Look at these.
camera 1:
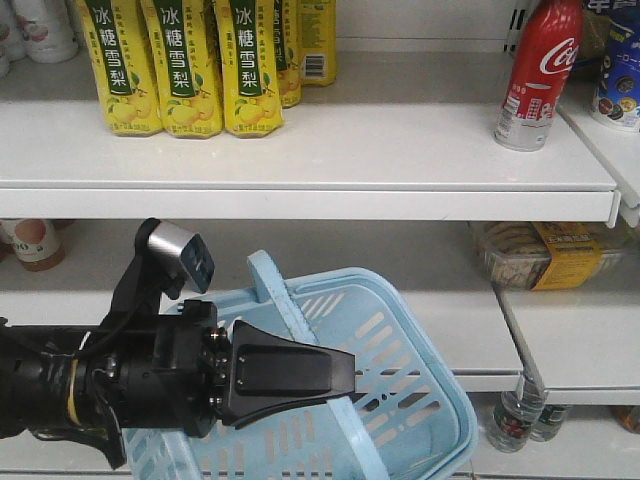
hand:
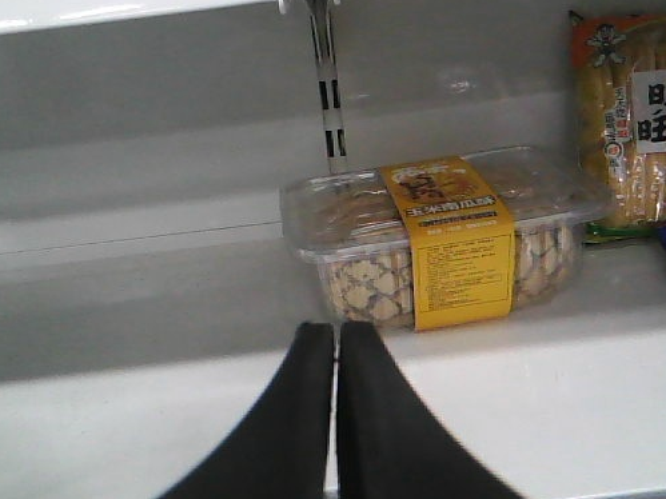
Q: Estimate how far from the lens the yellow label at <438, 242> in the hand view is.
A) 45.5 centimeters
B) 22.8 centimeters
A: A
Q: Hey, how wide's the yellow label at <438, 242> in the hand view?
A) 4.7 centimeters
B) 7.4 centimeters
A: B
